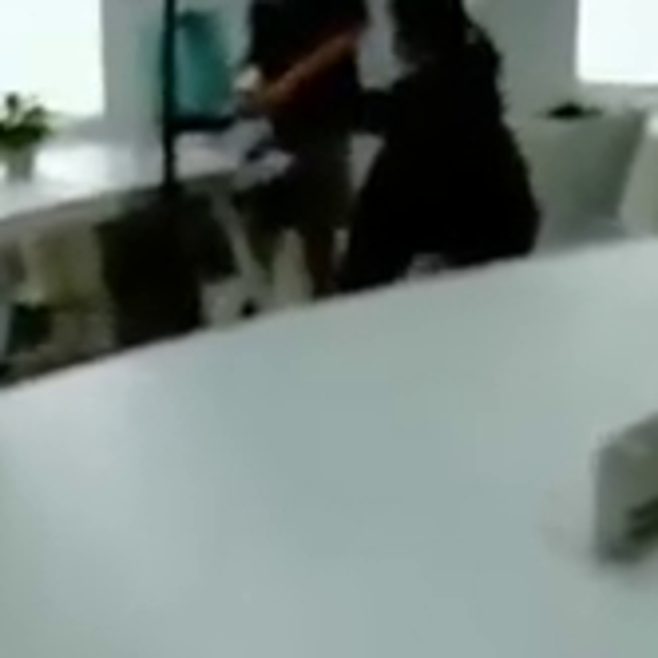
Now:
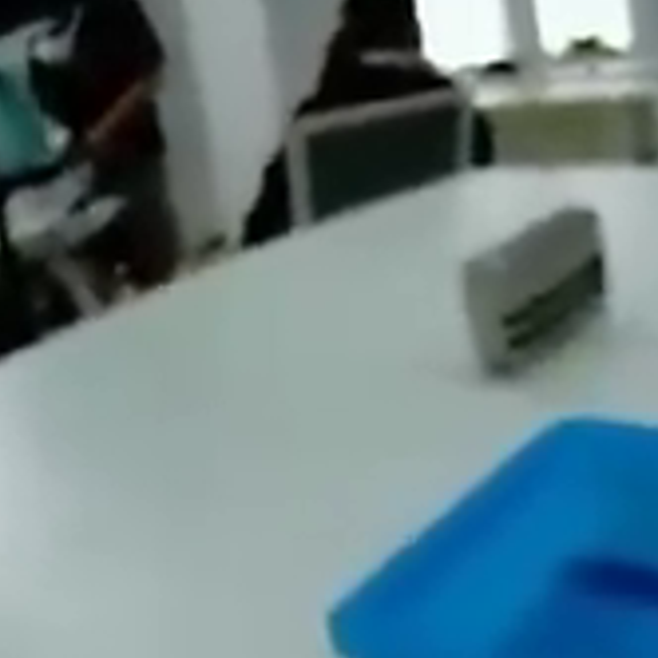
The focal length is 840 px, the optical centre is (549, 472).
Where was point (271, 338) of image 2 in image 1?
[400, 424]
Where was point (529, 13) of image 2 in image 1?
out of view
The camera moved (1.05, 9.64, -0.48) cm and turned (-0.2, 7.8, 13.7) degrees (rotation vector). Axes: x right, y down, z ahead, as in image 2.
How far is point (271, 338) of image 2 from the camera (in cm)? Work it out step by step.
Match in image 1: (400, 424)
Lens distortion: too large to triangulate
Estimated depth: about 58.4 cm
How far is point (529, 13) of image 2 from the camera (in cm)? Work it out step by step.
Match in image 1: out of view, so can't triangulate
Estimated depth: about 523.9 cm
